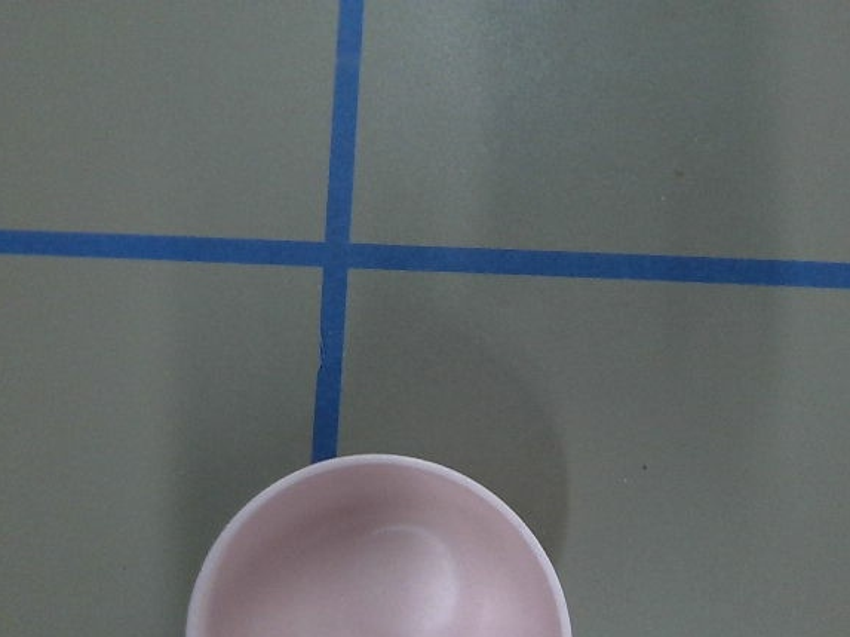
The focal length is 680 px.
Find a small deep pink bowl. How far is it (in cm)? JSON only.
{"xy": [374, 585], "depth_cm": 27.3}
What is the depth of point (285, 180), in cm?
28.0
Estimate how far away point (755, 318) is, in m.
0.272
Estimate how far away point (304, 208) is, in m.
0.280
